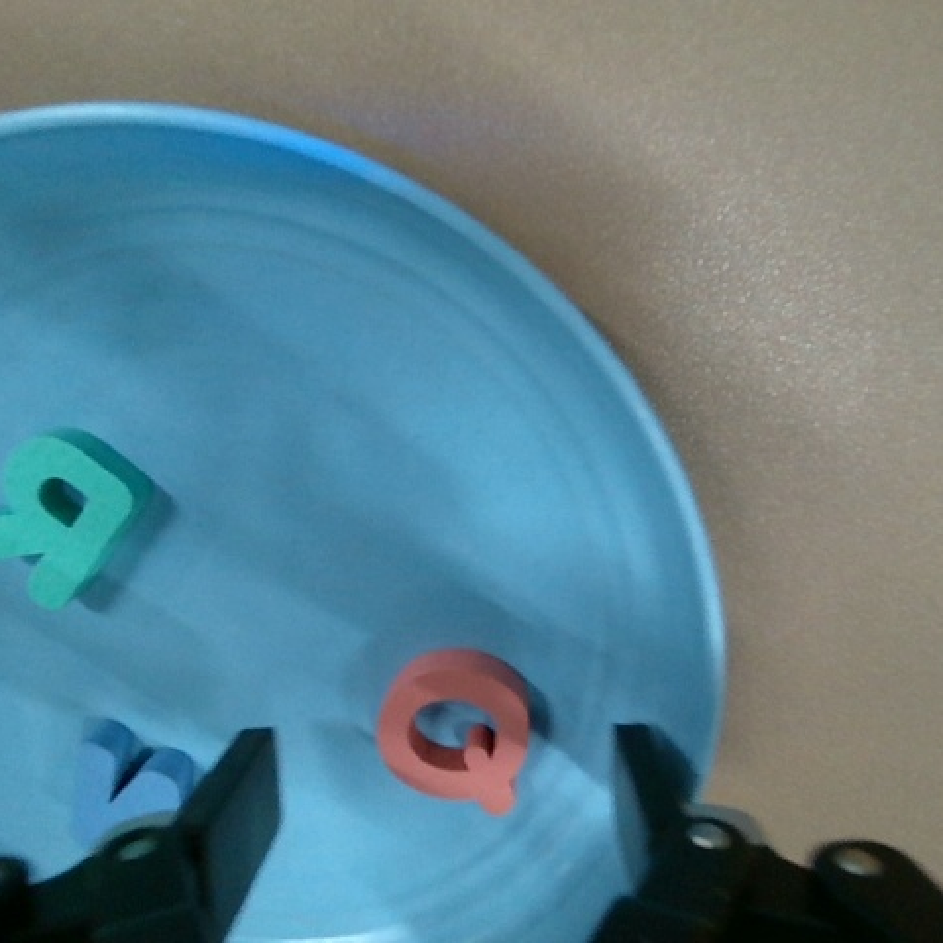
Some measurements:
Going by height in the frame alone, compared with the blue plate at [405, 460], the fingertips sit lower.
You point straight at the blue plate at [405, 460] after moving 7mm left and 64mm up.
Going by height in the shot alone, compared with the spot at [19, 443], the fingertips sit lower.
